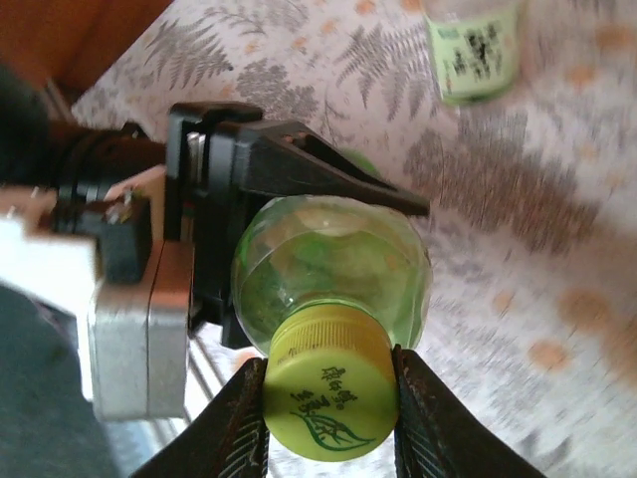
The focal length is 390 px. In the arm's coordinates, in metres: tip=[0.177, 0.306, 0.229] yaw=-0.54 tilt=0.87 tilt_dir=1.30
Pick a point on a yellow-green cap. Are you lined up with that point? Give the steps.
Yellow-green cap: at (326, 383)
Spot straight below the gripper: (328, 372)
Error right in the image ≈ 0.005 m
Error up in the image ≈ -0.003 m
Image right, in the arm's axes = (cos(yaw), sin(yaw)) = (cos(-0.54), sin(-0.54)) = (0.858, -0.514)
Image up, in the arm's axes = (-sin(yaw), cos(yaw)) = (0.514, 0.858)
Move = error right × image right + error up × image up = 0.005 × (0.858, -0.514) + (-0.003) × (0.514, 0.858) = (0.003, -0.005) m
New position = tip + move = (0.177, 0.306) + (0.003, -0.005) = (0.180, 0.301) m
Length of the move = √(0.003² + (-0.005)²) = 0.006 m
Lined up (within 0.02 m)? 0.006 < 0.02, so yes
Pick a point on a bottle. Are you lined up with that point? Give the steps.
Bottle: at (332, 261)
Spot straight below the gripper: (328, 372)
Error right in the image ≈ 0.001 m
Error up in the image ≈ 0.031 m
Image right, in the arm's axes = (cos(yaw), sin(yaw)) = (cos(-0.54), sin(-0.54)) = (0.858, -0.514)
Image up, in the arm's axes = (-sin(yaw), cos(yaw)) = (0.514, 0.858)
Move = error right × image right + error up × image up = 0.001 × (0.858, -0.514) + 0.031 × (0.514, 0.858) = (0.017, 0.026) m
New position = tip + move = (0.177, 0.306) + (0.017, 0.026) = (0.194, 0.332) m
Length of the move = √(0.017² + 0.026²) = 0.031 m
Lined up (within 0.02 m)? 0.031 ≥ 0.02, so no
